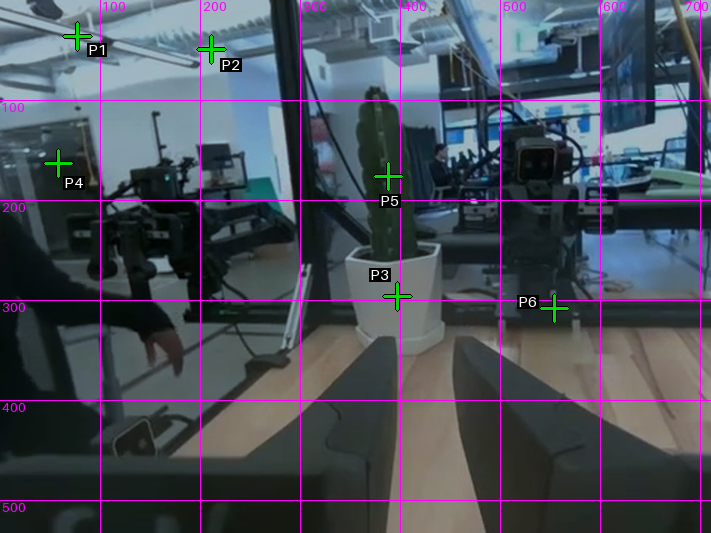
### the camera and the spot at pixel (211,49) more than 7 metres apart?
No.

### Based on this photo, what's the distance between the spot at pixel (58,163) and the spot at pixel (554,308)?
Approximately 6.11 metres.

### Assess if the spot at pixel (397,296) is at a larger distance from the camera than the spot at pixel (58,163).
No.

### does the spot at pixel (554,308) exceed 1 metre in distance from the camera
No.

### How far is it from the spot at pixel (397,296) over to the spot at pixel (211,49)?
Approximately 5.48 metres.

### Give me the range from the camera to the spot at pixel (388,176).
Approximately 0.64 metres.

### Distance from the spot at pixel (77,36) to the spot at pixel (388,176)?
Approximately 5.61 metres.

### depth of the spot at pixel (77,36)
Approximately 4.97 metres.

